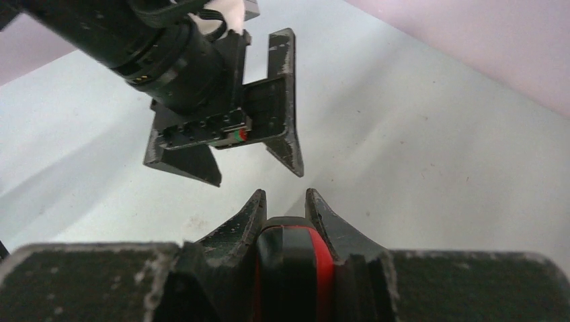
1. From where this photo was taken, how far away is the spot at x=41, y=230?
342 millimeters
2. How long would a straight line from the spot at x=249, y=72 to the spot at x=277, y=117 be?
332 millimeters
3. Camera distance of the spot at x=277, y=117?
199 millimeters
